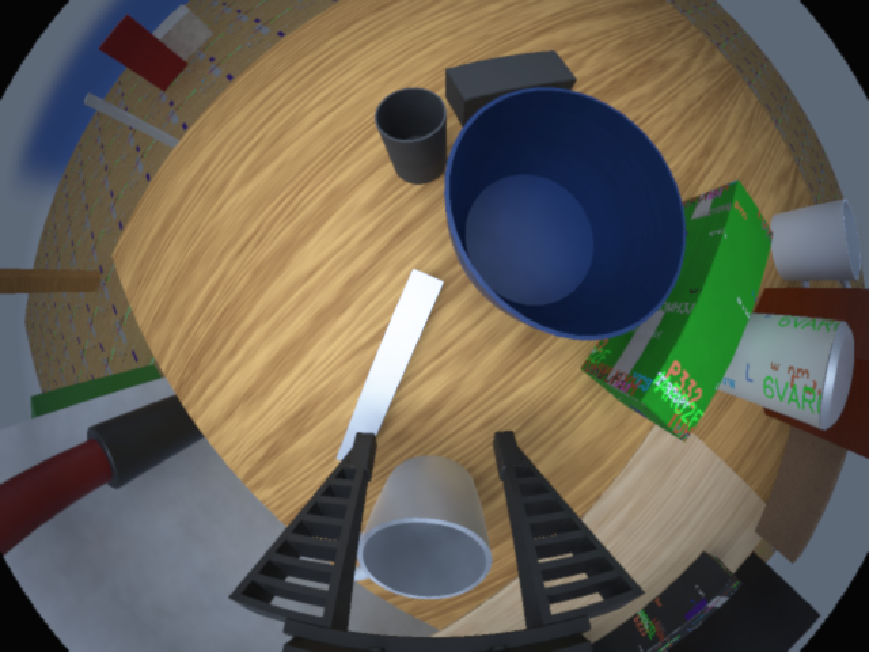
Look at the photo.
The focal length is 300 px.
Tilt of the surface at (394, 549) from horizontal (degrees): 87
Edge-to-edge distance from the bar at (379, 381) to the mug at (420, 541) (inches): 0.7
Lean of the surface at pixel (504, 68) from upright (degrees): 90
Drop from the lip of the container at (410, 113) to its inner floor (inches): 1.9
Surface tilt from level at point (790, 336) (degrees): 90
